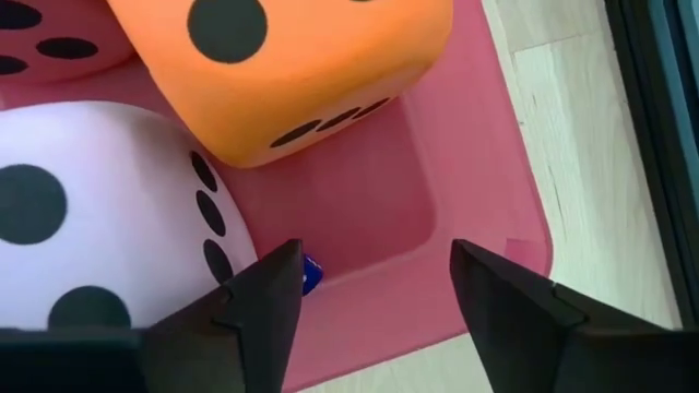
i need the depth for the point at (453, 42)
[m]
The estimated depth of the point at (453, 42) from the camera is 0.162 meters.
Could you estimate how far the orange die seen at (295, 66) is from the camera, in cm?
The camera sees the orange die seen at (295, 66) at a depth of 7.6 centimeters.
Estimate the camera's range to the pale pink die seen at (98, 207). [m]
The camera sees the pale pink die seen at (98, 207) at a depth of 0.077 meters.
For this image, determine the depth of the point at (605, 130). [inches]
The estimated depth of the point at (605, 130) from the camera is 6.8 inches.
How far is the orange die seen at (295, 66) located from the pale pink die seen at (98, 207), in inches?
As the crow flies, the orange die seen at (295, 66) to the pale pink die seen at (98, 207) is 2.1 inches.
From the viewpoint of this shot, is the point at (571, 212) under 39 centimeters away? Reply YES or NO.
YES.
